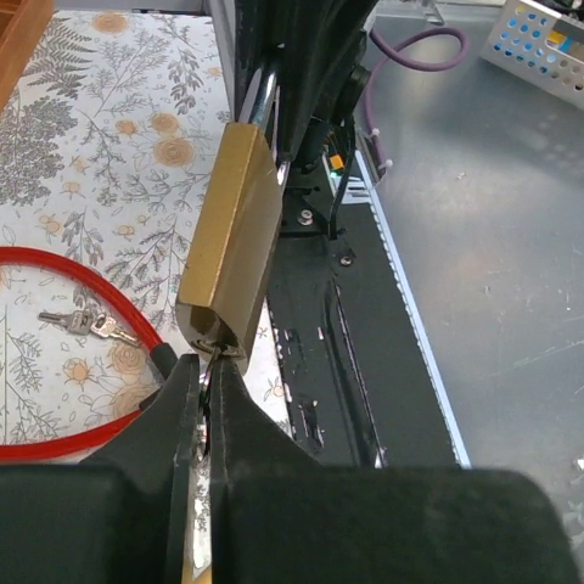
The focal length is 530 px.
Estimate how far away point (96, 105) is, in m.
0.53
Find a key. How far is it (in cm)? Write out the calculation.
Position in the image: (106, 327)
Edge pixels: (94, 321), (139, 343)
Size in pixels = √((139 − 94)² + (343 − 321)²) = 50 px
Physical size ≈ 3.9 cm
Depth = focal length × physical size ÷ size in pixels = 530 × 3.9 ÷ 50 = 41.3 cm
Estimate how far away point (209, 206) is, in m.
0.13
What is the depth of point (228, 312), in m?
0.13
